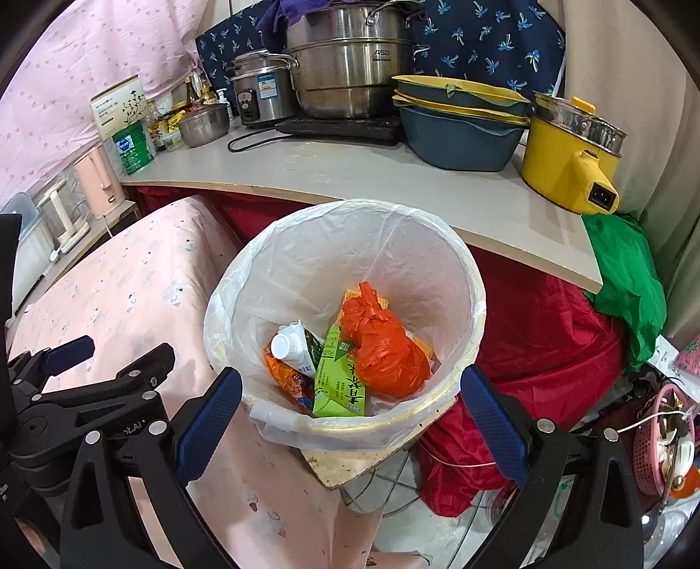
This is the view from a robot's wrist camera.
From the look of it, the spot at (245, 113) is sixty-two centimetres from the camera.
The depth of the spot at (365, 201) is thirty centimetres.
Measured from the camera, the spot at (312, 404) is twenty-nine centimetres away.
From the look of it, the spot at (216, 400) is eight centimetres from the camera.
Relative to the camera, the spot at (201, 300) sits at a depth of twenty-eight centimetres.
The spot at (133, 305) appears at a camera distance of twenty-seven centimetres.
